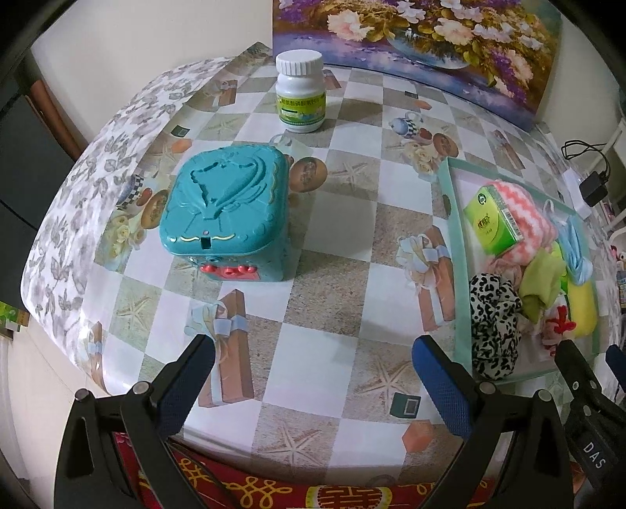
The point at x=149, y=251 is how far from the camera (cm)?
approx. 21.1 centimetres
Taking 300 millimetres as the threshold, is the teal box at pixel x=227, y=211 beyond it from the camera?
nope
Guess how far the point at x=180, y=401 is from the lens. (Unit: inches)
approx. 2.7 inches
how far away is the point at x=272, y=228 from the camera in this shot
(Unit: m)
approx. 0.125 metres
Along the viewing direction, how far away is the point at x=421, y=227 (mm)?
approx. 219 millimetres
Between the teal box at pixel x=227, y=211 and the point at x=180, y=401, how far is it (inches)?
approx. 3.9 inches
